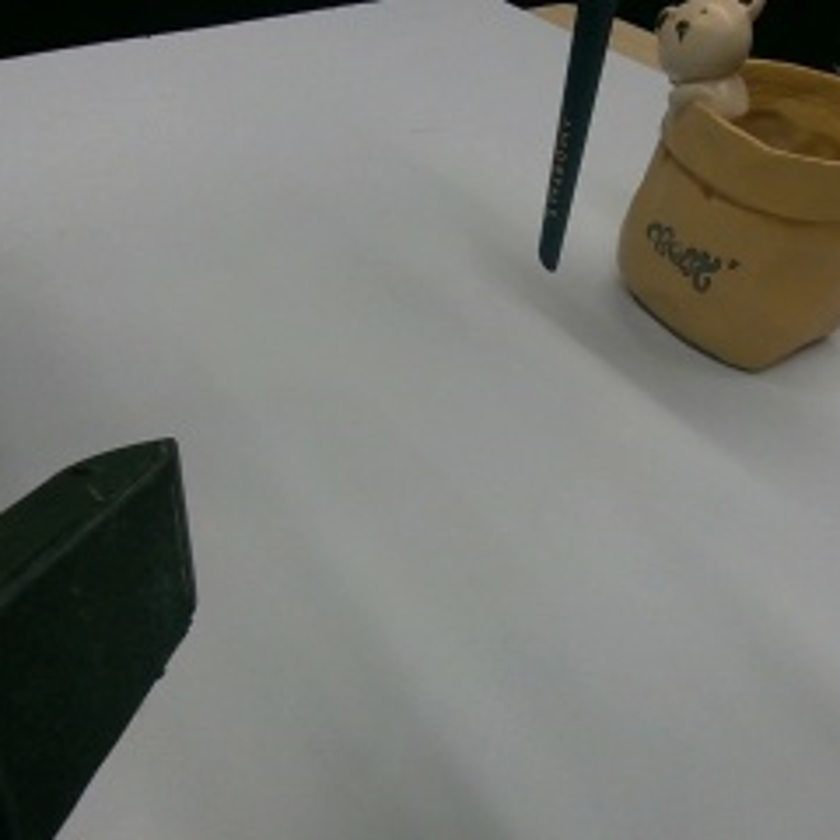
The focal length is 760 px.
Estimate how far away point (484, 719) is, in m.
0.168
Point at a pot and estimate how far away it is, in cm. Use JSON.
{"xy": [768, 229], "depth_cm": 22.4}
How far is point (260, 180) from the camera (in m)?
0.339
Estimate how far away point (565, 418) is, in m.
0.239
